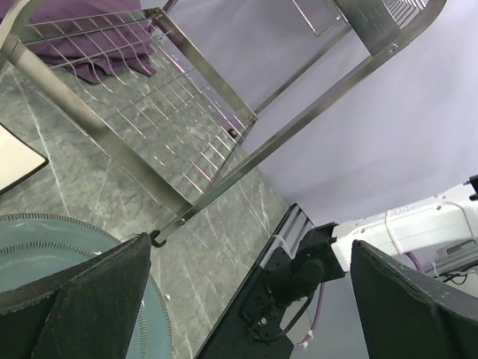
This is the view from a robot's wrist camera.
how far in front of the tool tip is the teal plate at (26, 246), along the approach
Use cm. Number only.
8.1
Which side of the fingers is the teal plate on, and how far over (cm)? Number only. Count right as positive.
-20.7
